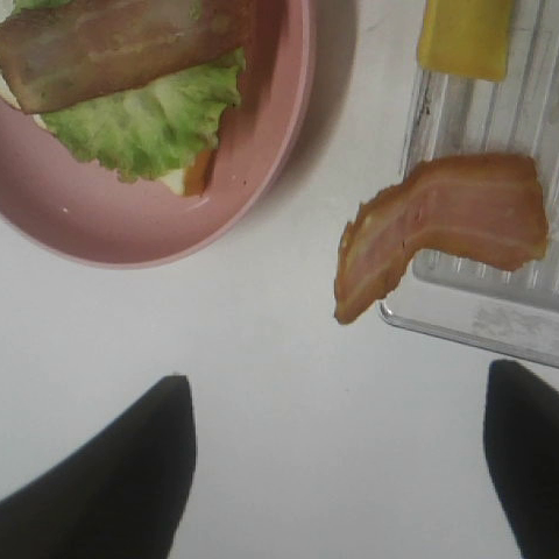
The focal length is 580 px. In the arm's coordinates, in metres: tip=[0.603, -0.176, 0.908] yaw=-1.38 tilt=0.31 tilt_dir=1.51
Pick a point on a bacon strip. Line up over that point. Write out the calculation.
Bacon strip: at (469, 206)
Spot straight below the gripper: (410, 259)
Gap right in the image ≈ 0.019 m
Gap up in the image ≈ 0.015 m
Image right, in the arm's axes = (cos(yaw), sin(yaw)) = (cos(-1.38), sin(-1.38)) = (0.190, -0.982)
Image up, in the arm's axes = (-sin(yaw), cos(yaw)) = (0.982, 0.190)
Move = gap right × image right + gap up × image up = 0.019 × (0.190, -0.982) + 0.015 × (0.982, 0.190) = (0.018, -0.016) m
New position = tip + move = (0.603, -0.176) + (0.018, -0.016) = (0.621, -0.192) m
Length of the move = √(0.018² + (-0.016)²) = 0.024 m
Lined up before moving (within 0.02 m)? 0.024 ≥ 0.02, so no
